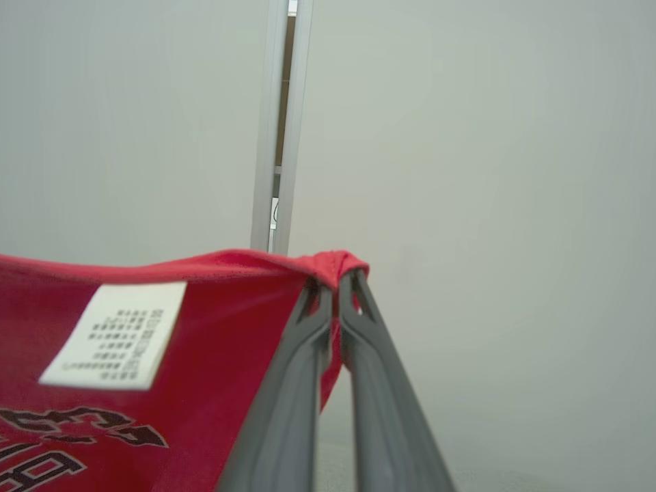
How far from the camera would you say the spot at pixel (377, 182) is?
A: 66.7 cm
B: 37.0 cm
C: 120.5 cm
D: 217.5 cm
A
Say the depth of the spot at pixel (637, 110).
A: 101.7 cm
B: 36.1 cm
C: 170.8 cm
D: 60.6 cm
D
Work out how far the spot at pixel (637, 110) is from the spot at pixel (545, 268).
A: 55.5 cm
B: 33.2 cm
B
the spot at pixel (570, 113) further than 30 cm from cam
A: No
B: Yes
B
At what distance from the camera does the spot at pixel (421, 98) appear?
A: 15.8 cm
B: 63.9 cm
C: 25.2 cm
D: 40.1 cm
B
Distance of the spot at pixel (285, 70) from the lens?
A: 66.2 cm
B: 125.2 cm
A
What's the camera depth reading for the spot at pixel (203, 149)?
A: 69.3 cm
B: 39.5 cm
A
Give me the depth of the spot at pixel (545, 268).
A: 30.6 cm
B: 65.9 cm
B
